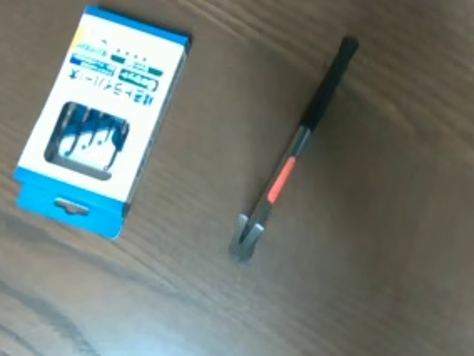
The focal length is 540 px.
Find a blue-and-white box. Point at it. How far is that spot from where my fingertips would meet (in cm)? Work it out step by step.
Where the fingertips would meet: pixel (255, 346), depth ≈ 9.5 cm
Blue-and-white box: pixel (89, 142), depth ≈ 37.1 cm
Forward = object depth − fingertip depth = 37.1 − 9.5 = 27.6 cm
Right of the fingertips ≈ -11.7 cm
Down from the fingertips ≈ -4.1 cm
Total distance = √(forward² + right² + down²) = √(27.6² + (-11.7)² + (-4.1)²) = 30.3 cm
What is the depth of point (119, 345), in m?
0.366
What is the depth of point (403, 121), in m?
0.407
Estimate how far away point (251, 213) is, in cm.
38.7
